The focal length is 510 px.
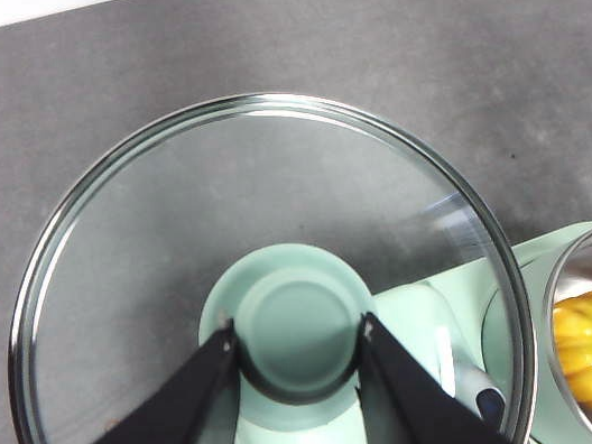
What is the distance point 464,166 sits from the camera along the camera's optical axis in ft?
1.610

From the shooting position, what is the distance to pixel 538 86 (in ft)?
1.724

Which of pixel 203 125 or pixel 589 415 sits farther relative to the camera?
pixel 589 415

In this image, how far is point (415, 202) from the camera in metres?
0.466

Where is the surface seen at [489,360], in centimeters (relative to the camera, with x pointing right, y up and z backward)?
(14.0, -10.0, -37.1)

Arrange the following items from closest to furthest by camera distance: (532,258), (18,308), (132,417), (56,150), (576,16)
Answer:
(132,417) < (18,308) < (532,258) < (56,150) < (576,16)

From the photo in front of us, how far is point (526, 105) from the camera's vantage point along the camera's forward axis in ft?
1.698

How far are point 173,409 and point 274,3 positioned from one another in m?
0.518

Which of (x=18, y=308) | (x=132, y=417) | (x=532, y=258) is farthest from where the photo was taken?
(x=532, y=258)

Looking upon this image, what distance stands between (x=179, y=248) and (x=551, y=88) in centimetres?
40.8

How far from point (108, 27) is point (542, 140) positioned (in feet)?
1.462

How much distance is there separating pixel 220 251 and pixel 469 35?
1.151 feet

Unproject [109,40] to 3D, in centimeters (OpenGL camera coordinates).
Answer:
(-18.4, 17.8, -50.1)

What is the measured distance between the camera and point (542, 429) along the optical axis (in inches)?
13.39

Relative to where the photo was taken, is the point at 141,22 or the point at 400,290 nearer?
the point at 400,290

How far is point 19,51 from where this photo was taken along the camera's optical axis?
1.604ft

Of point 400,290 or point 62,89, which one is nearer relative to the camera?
point 400,290

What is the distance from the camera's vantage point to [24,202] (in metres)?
0.443

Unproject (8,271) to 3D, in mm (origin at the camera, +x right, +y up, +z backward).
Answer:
(-237, -41, -424)

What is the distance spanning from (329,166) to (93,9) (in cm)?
28.7

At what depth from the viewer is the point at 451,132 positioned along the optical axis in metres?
0.501

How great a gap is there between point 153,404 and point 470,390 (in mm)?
271

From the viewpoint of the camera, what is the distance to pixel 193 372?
94 mm
